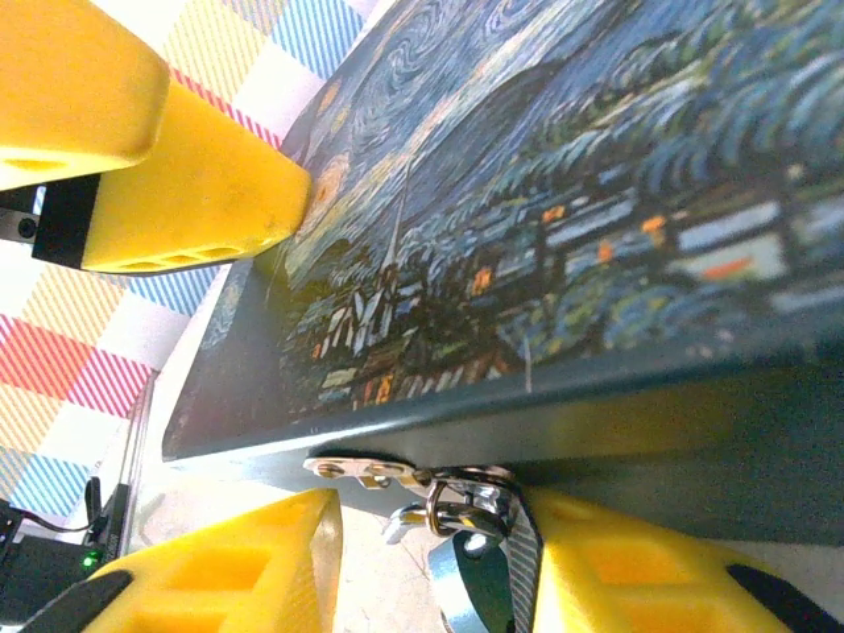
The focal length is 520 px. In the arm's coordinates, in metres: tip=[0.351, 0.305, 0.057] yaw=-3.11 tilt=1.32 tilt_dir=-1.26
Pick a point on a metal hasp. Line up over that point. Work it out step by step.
Metal hasp: at (363, 470)
Where the gripper would land: (424, 513)
Error right in the image ≈ 0.007 m (measured in the arm's xy plane; from this camera angle, the point appears left of the landing spot)
Error up in the image ≈ 0.000 m
Image right, in the arm's axes = (cos(yaw), sin(yaw)) = (cos(-3.11), sin(-3.11)) = (-1.000, -0.032)
Image up, in the arm's axes = (-sin(yaw), cos(yaw)) = (0.032, -1.000)
Move = error right × image right + error up × image up = 0.007 × (-1.000, -0.032) + 0.000 × (0.032, -1.000) = (-0.007, 0.000) m
New position = tip + move = (0.351, 0.305) + (-0.007, 0.000) = (0.344, 0.305) m
Distance to move = √((-0.007)² + 0.000²) = 0.007 m
Lined up before moving (within 0.02 m)? 0.007 < 0.02, so yes
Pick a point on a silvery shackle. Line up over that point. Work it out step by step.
Silvery shackle: at (472, 522)
Where the gripper would land: (424, 513)
Error right in the image ≈ 0.011 m
Error up in the image ≈ -0.004 m
Image right, in the arm's axes = (cos(yaw), sin(yaw)) = (cos(-3.11), sin(-3.11)) = (-1.000, -0.032)
Image up, in the arm's axes = (-sin(yaw), cos(yaw)) = (0.032, -1.000)
Move = error right × image right + error up × image up = 0.011 × (-1.000, -0.032) + (-0.004) × (0.032, -1.000) = (-0.011, 0.004) m
New position = tip + move = (0.351, 0.305) + (-0.011, 0.004) = (0.340, 0.309) m
Distance to move = √((-0.011)² + 0.004²) = 0.012 m
Lined up before moving (within 0.02 m)? 0.012 < 0.02, so yes
